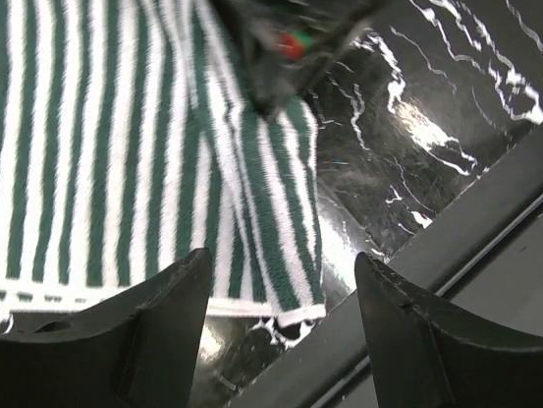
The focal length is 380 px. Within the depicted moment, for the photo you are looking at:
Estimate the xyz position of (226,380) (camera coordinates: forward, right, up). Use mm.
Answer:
(226, -27, -106)

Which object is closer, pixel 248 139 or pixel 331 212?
pixel 248 139

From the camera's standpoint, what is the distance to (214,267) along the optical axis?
0.23 meters

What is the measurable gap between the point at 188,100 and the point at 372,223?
13.3 centimetres

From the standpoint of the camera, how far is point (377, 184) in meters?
0.24

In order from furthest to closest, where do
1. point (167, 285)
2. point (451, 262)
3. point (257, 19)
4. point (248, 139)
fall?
point (451, 262), point (248, 139), point (257, 19), point (167, 285)

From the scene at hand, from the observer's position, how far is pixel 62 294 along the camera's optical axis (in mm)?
219

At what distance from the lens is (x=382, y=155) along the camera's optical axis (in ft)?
0.79

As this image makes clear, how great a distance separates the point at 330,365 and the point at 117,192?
162 mm

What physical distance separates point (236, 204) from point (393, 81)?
129mm

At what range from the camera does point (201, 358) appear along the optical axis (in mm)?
228

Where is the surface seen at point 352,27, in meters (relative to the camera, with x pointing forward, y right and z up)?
(0.144, 0.030, 0.067)

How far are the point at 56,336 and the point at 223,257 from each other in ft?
0.54

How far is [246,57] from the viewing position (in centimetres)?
18.5

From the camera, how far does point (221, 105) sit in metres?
0.22

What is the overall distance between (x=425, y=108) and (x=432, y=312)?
7.50 inches

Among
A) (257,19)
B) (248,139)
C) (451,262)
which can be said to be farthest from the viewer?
(451,262)

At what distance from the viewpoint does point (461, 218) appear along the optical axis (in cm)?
23.8

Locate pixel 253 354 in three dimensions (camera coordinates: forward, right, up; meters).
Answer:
(0.228, -0.011, -0.090)

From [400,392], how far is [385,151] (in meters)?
0.17

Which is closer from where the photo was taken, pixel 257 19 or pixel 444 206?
pixel 257 19

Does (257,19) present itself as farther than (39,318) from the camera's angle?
No

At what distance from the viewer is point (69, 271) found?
0.707 feet
